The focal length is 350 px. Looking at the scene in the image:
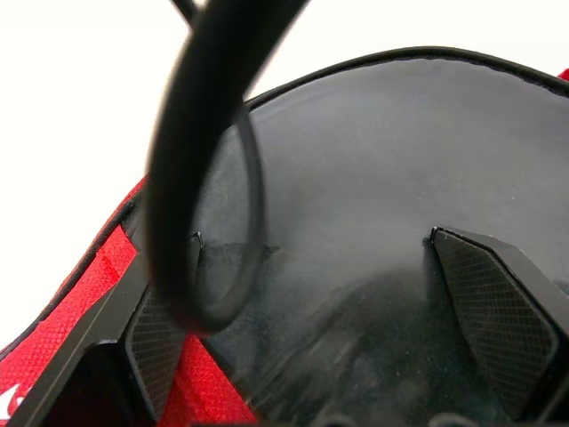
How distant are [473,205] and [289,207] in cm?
5.7

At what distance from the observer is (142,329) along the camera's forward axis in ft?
0.213

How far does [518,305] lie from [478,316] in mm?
13

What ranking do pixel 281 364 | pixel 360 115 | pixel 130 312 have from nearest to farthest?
pixel 130 312 < pixel 281 364 < pixel 360 115

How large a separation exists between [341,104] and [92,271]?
0.098 metres

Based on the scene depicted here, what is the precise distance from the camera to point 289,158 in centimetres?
11.8

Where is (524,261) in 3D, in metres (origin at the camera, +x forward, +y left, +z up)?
(0.073, -0.051, -0.010)

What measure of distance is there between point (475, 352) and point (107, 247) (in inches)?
3.95

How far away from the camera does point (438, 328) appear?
9.0 cm

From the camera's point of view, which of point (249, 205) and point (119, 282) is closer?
point (119, 282)

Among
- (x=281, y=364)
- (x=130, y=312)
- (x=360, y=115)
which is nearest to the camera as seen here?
(x=130, y=312)

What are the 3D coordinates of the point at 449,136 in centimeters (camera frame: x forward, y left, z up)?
(11.9, -5.8, 2.6)

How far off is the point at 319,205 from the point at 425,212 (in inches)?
1.28

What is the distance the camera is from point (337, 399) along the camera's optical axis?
0.278ft

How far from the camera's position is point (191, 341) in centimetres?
8.7

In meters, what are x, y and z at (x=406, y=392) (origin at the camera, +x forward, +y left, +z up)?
(0.085, -0.031, -0.044)

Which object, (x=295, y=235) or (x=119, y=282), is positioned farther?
(x=295, y=235)

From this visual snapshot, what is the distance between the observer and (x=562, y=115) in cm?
11.7

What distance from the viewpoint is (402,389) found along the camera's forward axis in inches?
3.35

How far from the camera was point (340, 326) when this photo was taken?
0.093 meters

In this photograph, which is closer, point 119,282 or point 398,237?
point 119,282

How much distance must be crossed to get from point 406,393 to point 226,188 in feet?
0.248

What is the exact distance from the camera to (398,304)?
95 mm
